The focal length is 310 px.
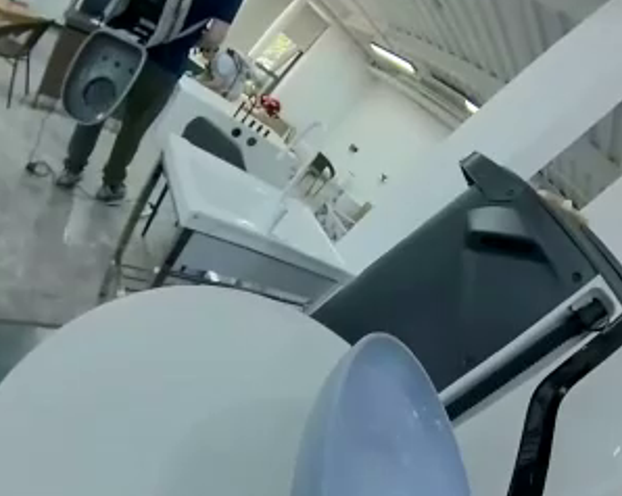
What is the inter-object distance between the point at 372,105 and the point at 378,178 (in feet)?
4.200

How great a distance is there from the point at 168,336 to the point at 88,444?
10.3 cm

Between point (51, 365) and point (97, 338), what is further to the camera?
point (97, 338)

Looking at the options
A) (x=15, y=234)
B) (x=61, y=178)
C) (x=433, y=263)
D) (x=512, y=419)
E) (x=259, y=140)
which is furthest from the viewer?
(x=259, y=140)

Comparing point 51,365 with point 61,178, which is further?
point 61,178

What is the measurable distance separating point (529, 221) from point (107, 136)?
9.238 ft

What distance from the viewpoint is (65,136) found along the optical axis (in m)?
1.961

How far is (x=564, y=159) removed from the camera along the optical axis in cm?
309.8

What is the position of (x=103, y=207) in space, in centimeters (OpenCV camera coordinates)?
(-118.2, -29.8, 168.8)

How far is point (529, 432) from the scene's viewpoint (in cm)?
40.1

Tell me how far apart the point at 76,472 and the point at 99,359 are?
7.3 cm

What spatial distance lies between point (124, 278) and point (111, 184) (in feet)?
3.018

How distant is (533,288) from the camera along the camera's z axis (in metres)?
0.473

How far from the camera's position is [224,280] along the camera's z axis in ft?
3.145

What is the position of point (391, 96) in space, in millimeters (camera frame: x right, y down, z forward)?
(1187, -2322, 4819)

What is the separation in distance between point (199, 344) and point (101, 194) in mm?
1918

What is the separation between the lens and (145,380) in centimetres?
17.8

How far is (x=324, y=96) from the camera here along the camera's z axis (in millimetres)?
5296

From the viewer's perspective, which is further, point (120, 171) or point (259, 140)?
point (259, 140)

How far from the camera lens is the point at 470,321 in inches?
20.21

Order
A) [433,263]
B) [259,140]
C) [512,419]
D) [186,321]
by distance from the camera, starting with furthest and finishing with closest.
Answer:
[259,140] → [433,263] → [512,419] → [186,321]

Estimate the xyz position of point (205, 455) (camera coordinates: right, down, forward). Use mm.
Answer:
(-69, 130, 166)

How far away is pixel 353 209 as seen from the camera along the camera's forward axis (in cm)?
459.9
